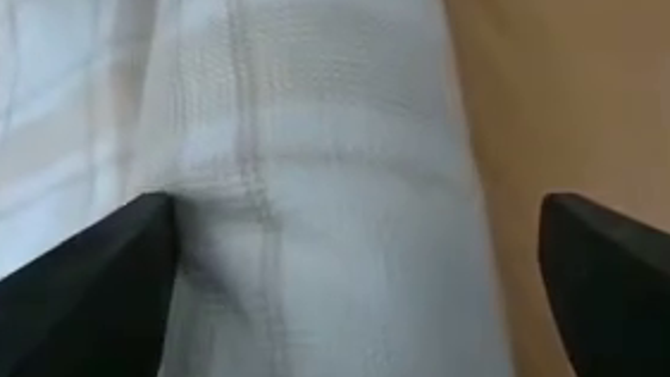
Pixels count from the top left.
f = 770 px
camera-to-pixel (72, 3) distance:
24.2 centimeters
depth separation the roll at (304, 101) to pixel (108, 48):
10.5 centimeters
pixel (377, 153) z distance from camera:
11.6 centimeters
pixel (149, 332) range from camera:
9.4 centimeters
